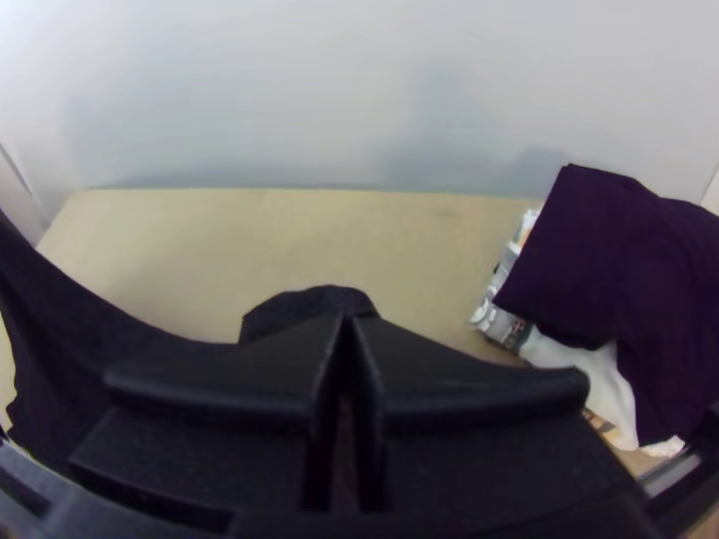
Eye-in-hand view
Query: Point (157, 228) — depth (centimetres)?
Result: 52.0
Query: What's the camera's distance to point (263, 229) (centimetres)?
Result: 48.4
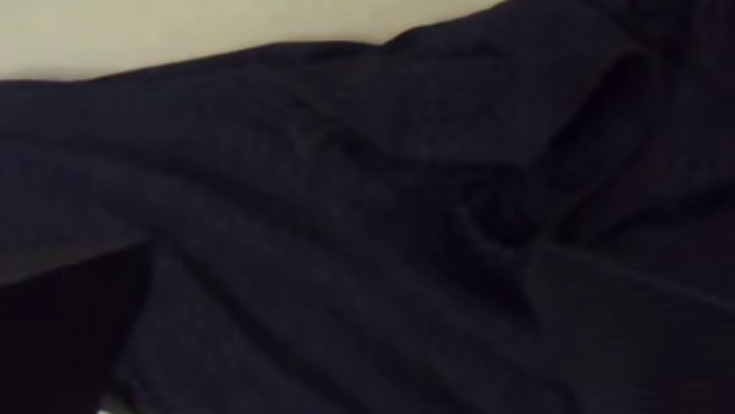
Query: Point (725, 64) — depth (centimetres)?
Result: 17.5
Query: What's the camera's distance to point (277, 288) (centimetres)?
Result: 23.2
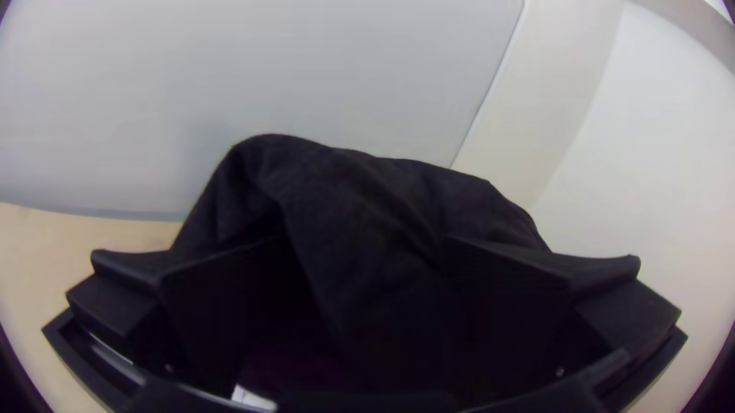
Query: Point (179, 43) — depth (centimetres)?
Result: 22.3
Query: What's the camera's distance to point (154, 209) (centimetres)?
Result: 31.0
